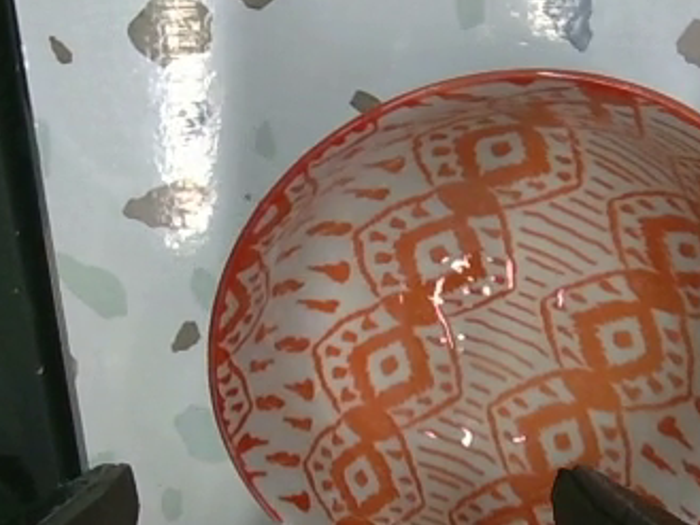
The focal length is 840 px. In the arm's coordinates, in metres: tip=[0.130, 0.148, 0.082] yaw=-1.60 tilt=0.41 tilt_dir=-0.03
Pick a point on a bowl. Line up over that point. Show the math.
Bowl: at (528, 273)
Spot straight below the gripper: (344, 343)
Error right in the image ≈ 0.045 m
Error up in the image ≈ 0.015 m
Image right, in the arm's axes = (cos(yaw), sin(yaw)) = (cos(-1.60), sin(-1.60)) = (-0.029, -1.000)
Image up, in the arm's axes = (-sin(yaw), cos(yaw)) = (1.000, -0.029)
Move = error right × image right + error up × image up = 0.045 × (-0.029, -1.000) + 0.015 × (1.000, -0.029) = (0.014, -0.045) m
Target = tip + move = (0.130, 0.148) + (0.014, -0.045) = (0.144, 0.103) m
Distance to move = √(0.014² + (-0.045)²) = 0.047 m
Lined up before the move (within 0.02 m)? 0.047 ≥ 0.02, so no
